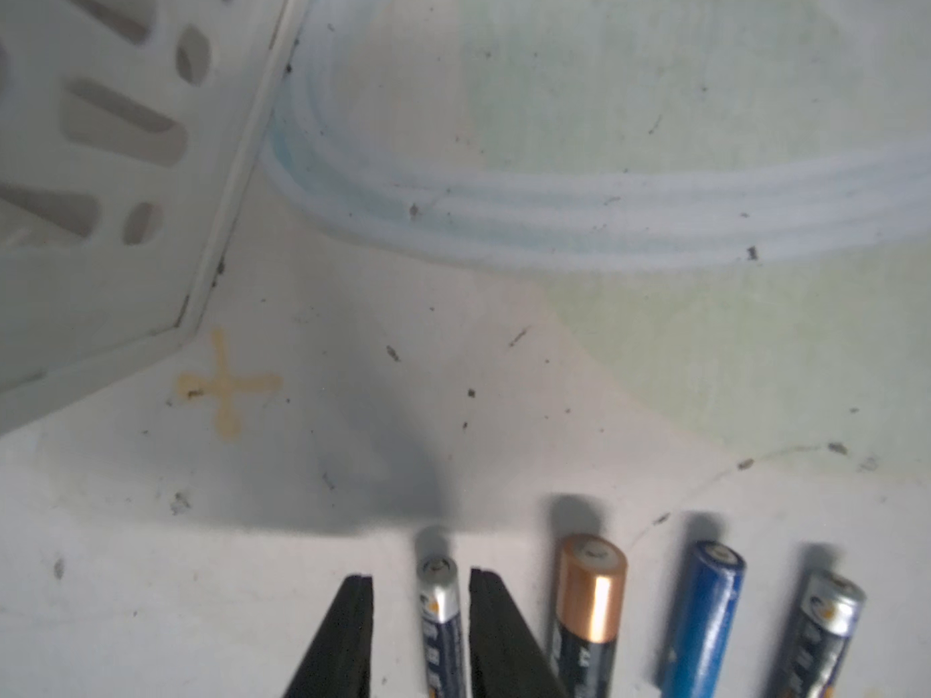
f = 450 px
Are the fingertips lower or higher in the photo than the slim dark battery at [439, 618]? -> The fingertips are higher in the photo.
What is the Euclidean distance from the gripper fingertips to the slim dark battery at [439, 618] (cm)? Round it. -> 2 cm, roughly.
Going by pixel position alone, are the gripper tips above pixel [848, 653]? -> Yes.
